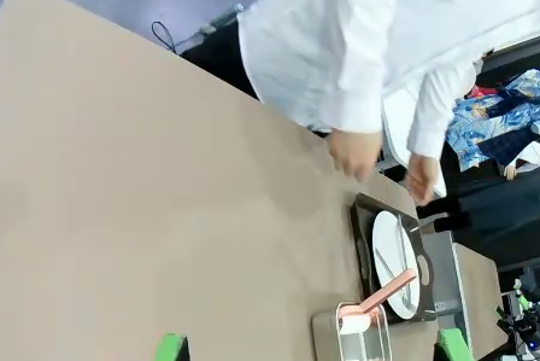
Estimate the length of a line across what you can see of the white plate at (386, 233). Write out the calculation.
True size ~ 25.4 cm
Edges: (384, 211), (407, 318)
Size in the image = sqrt((407 - 384)**2 + (318 - 211)**2) = 109 px
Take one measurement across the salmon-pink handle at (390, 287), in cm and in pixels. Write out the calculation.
True size ~ 10.9 cm
Edges: (361, 310), (415, 270)
Size in the image = sqrt((415 - 361)**2 + (310 - 270)**2) = 67 px
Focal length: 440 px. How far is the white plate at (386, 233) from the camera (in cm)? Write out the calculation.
Distance from the camera = focal length * true size / size in the image = 440 * 25.4 / 109 = 102.5 cm
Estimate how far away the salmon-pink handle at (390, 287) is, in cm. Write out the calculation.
Distance from the camera = focal length * true size / size in the image = 440 * 10.9 / 67 = 71.6 cm
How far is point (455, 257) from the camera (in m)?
2.121
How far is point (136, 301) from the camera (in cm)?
42.8
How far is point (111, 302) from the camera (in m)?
0.401
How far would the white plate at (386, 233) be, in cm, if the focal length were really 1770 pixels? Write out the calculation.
Distance from the camera = focal length * true size / size in the image = 1770 * 25.4 / 109 = 412.5 cm
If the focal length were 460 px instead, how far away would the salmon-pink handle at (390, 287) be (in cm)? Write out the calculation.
Distance from the camera = focal length * true size / size in the image = 460 * 10.9 / 67 = 74.8 cm
